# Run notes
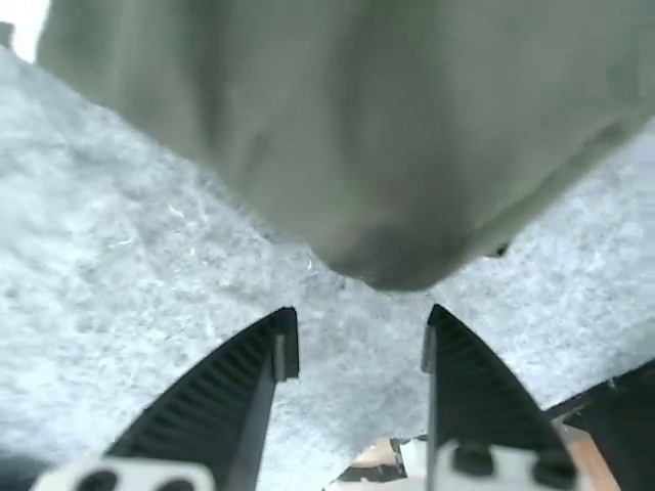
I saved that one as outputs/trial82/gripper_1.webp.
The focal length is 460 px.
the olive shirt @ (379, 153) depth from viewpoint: 126 mm
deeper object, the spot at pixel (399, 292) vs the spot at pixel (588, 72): The spot at pixel (399, 292)
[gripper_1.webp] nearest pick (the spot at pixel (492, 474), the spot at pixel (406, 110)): The spot at pixel (492, 474)
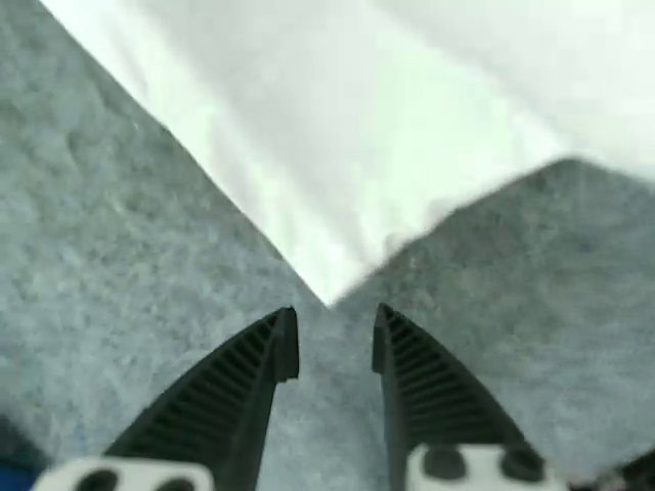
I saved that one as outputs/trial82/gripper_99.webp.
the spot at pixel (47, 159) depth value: 136 mm
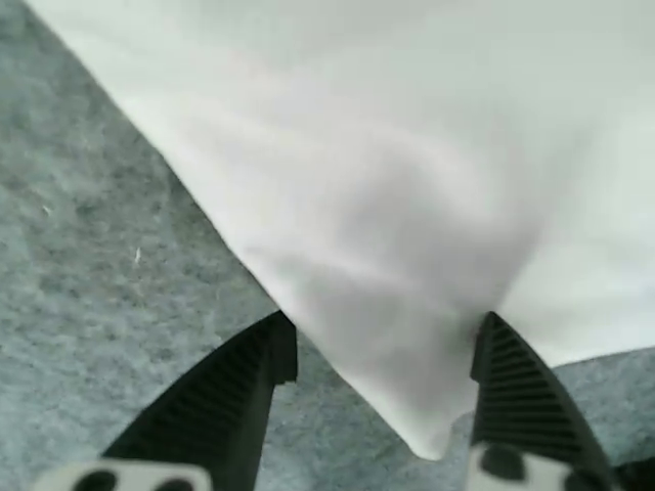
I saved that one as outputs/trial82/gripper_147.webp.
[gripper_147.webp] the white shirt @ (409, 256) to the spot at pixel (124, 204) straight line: 72 mm
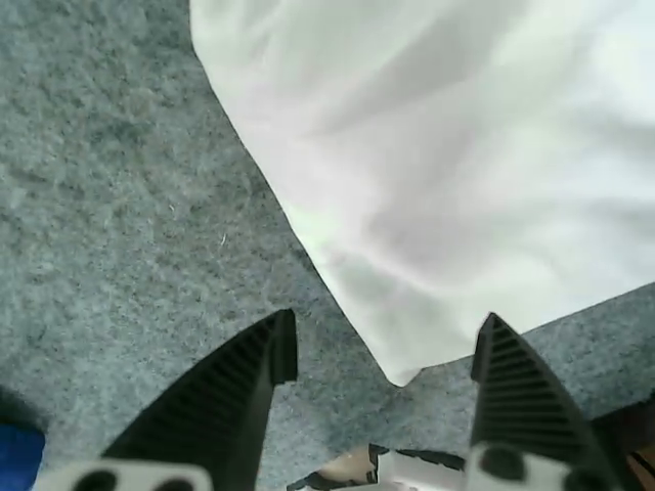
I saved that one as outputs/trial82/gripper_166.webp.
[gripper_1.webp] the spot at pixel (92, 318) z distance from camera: 159 mm
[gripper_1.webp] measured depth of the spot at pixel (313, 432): 220 mm
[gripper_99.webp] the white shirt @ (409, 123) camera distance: 134 mm
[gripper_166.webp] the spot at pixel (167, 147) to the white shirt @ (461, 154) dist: 103 mm
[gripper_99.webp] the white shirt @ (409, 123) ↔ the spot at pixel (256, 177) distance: 48 mm
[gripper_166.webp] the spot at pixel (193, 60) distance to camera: 145 mm
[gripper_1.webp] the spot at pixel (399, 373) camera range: 201 mm
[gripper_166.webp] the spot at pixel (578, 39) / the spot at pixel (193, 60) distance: 122 mm
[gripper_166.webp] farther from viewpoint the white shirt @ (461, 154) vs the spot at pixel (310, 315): The spot at pixel (310, 315)
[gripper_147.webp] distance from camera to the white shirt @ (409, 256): 122 mm
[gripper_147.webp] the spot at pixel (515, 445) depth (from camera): 81 mm
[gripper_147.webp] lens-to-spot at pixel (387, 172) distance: 107 mm
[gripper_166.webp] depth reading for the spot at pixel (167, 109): 153 mm
